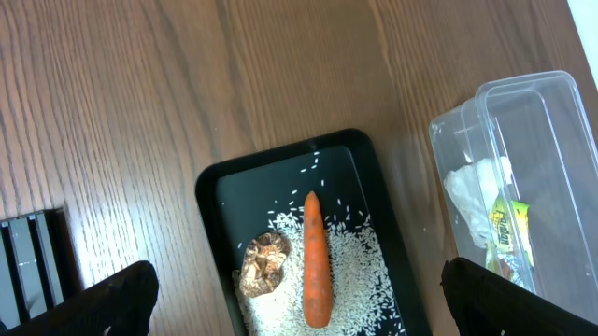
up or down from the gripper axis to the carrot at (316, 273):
down
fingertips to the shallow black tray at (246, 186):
23.6 cm
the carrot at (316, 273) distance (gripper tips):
22.6 cm
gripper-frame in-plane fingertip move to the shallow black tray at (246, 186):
left: 5.8 cm, down: 8.7 cm
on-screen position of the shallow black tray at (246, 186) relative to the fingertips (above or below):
above
